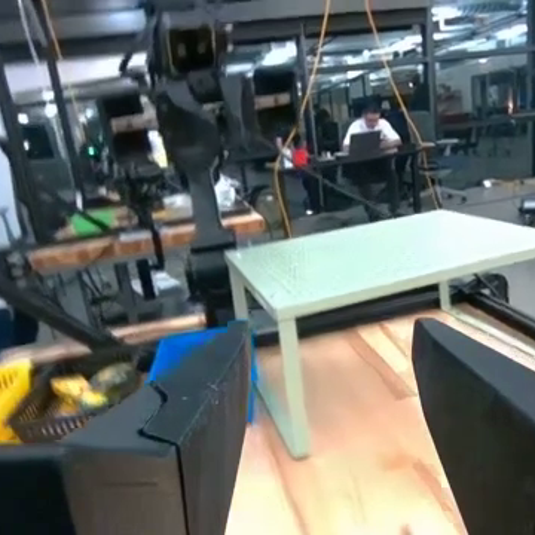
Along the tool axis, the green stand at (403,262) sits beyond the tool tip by 348 mm.
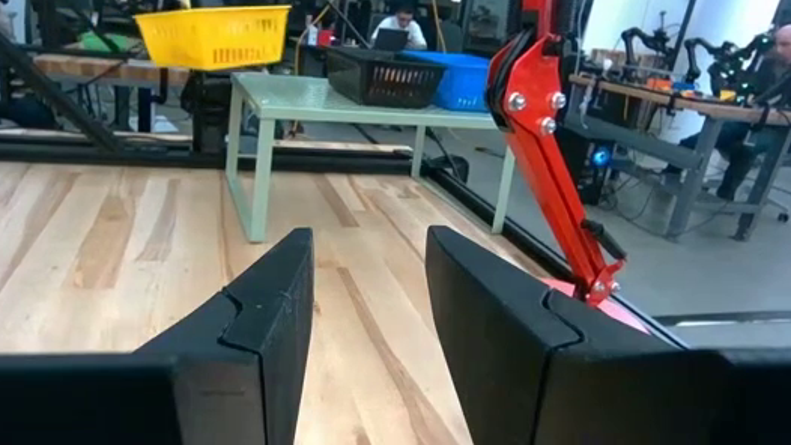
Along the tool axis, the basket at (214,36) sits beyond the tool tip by 404 mm.
